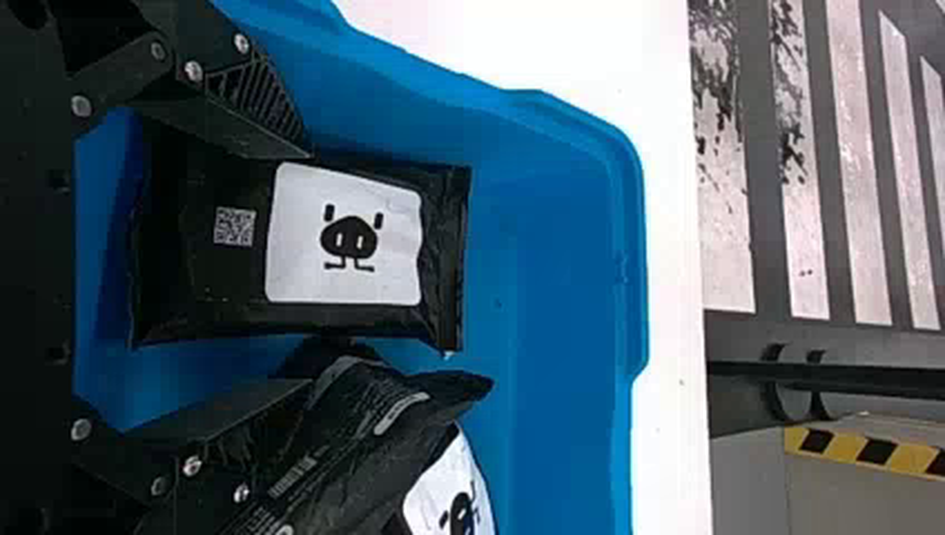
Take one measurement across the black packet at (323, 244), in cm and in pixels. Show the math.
Real span: about 13.2 cm
Opposite edges: (132, 233), (461, 252)
Apparent span = sqrt((461 - 132)^2 + (252 - 233)^2) = 330 px
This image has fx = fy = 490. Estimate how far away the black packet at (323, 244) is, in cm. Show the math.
Depth = focal length * real span / apparent span = 490 * 13.2 / 330 = 19.6 cm
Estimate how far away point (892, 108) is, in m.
3.29
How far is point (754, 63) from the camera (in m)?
2.20
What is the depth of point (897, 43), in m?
3.52
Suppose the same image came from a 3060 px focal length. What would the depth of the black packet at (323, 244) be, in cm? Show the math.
Depth = focal length * real span / apparent span = 3060 * 13.2 / 330 = 122.4 cm
